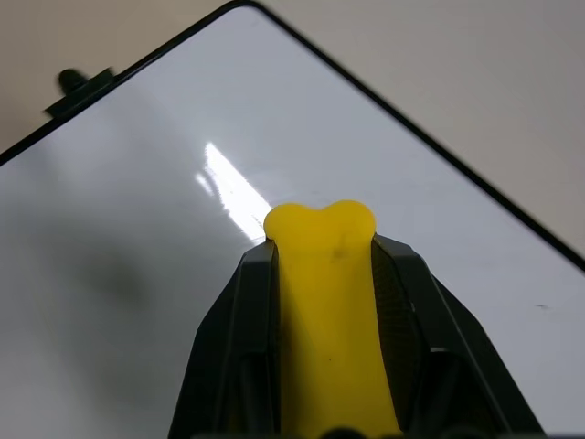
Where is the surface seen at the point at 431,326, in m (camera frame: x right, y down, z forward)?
(0.026, 0.019, 0.064)

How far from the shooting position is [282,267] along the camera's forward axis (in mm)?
97

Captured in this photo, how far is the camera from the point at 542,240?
0.373 feet

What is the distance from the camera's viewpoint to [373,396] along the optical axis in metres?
0.083

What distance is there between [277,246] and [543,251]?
0.278ft

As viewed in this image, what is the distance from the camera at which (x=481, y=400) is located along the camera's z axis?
0.187 feet

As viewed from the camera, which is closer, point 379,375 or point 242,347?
point 242,347

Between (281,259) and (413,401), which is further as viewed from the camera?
(281,259)

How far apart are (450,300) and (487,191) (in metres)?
0.066

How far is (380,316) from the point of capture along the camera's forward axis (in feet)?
0.287

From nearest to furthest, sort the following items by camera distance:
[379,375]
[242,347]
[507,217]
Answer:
[242,347], [379,375], [507,217]

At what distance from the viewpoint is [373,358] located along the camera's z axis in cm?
8.7

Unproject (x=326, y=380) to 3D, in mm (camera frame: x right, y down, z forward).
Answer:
(9, 38, 85)

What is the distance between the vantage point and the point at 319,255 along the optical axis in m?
0.098

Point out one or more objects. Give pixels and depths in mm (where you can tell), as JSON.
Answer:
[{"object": "glossy board", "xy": [138, 182]}, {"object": "eraser", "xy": [327, 302], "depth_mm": 93}]

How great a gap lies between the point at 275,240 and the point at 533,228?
84 mm

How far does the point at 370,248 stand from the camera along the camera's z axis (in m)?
0.099

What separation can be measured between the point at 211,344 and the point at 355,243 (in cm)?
5.0
